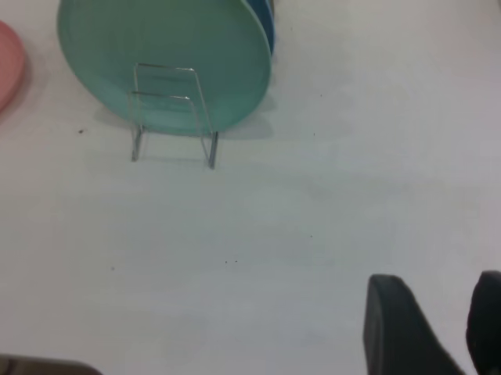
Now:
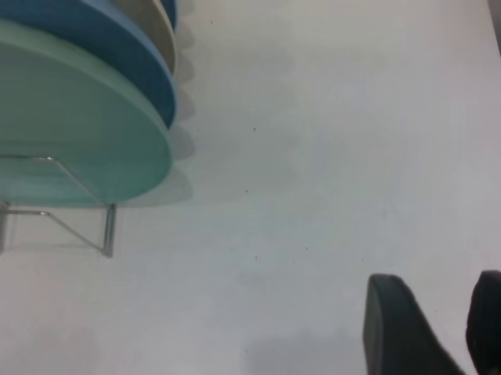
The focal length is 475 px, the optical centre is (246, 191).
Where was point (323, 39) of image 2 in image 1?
[375, 39]
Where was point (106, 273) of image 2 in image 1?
[209, 178]
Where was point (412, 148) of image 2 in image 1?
[444, 112]
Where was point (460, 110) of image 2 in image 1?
[483, 89]
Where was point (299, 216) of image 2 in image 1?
[354, 151]
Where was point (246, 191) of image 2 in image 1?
[314, 133]
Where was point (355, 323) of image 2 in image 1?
[397, 224]
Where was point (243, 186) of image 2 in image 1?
[312, 130]
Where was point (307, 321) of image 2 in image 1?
[359, 220]
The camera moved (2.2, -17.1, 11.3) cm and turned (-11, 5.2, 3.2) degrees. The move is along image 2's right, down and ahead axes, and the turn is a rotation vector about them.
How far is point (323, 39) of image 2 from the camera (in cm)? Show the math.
Match in image 1: (375, 39)
Lens distortion: small
With the camera's turn undone = (375, 39) rotated by (11, -5.2, -3.2) degrees = (327, -72)
Parallax in y = -72 - 39 = -111 px
Pixels from centre = -72 - 191 = -263 px
Depth = (focal length * move down - pixels from centre * move ahead) / parallax = (475 * (-17.1) - (-263) * 11.3) / (-111) = (-8122.5 - (-2971.9)) / (-111) = -5150.6 / (-111) = 46.4 cm
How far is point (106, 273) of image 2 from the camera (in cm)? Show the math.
Match in image 1: (209, 178)
Lens distortion: small
With the camera's turn undone = (209, 178) rotated by (11, -5.2, -3.2) degrees = (160, 88)
Parallax in y = 88 - 273 = -185 px
Pixels from centre = 88 - 191 = -103 px
Depth = (focal length * move down - pixels from centre * move ahead) / parallax = (475 * (-17.1) - (-103) * 11.3) / (-185) = (-8122.5 - (-1163.9)) / (-185) = -6958.6 / (-185) = 37.6 cm
